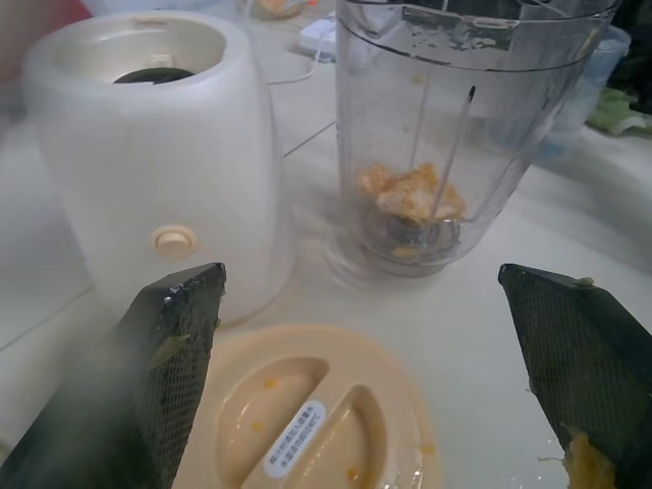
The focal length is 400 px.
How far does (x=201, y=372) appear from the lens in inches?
3.17

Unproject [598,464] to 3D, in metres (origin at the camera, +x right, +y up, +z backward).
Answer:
(0.045, -0.036, -0.063)

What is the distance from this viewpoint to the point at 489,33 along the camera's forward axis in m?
0.142

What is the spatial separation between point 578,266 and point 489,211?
109 millimetres

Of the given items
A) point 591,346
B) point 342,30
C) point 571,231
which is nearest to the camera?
point 591,346

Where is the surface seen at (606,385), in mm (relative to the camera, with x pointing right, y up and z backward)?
(45, -23, -62)

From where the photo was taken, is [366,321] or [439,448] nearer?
[439,448]

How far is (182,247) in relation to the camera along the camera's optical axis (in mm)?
196

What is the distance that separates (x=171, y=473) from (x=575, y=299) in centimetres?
7.7

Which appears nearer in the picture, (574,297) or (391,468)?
(574,297)

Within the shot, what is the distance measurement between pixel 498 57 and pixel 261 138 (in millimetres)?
110

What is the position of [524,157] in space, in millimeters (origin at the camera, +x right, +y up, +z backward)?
(105, 45, -207)

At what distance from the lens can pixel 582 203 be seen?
0.344 m

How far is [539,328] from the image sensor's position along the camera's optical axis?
0.082 m

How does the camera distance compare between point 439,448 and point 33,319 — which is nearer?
point 439,448

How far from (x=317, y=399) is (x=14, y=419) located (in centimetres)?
16.3

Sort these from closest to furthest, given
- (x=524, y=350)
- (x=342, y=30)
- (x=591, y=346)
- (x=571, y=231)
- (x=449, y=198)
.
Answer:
(x=591, y=346) → (x=524, y=350) → (x=342, y=30) → (x=449, y=198) → (x=571, y=231)

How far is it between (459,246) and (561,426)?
19.4 centimetres

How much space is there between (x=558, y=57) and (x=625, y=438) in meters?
0.146

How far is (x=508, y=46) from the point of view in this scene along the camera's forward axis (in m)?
0.146

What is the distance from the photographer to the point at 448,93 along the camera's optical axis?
0.534 ft

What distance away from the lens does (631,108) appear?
43.0 cm

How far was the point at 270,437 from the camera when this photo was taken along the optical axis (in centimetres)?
18.7
